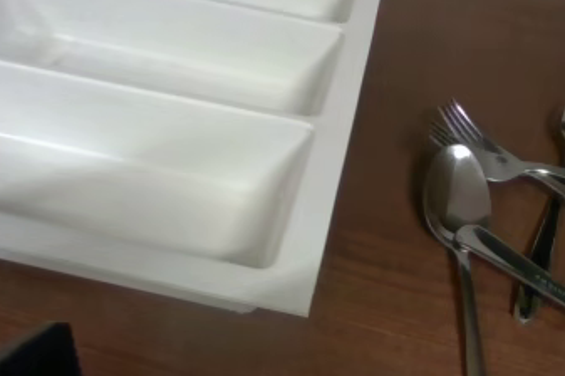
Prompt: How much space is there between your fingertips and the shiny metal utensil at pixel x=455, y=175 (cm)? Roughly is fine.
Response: The separation between the fingertips and the shiny metal utensil at pixel x=455, y=175 measures 22cm.

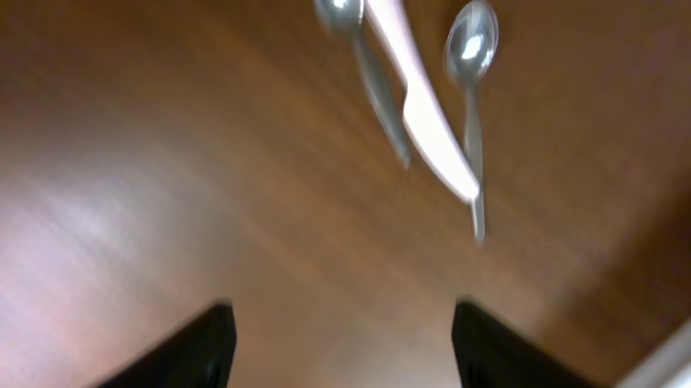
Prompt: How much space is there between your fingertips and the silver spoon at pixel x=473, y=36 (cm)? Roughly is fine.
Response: The separation between the fingertips and the silver spoon at pixel x=473, y=36 measures 17cm.

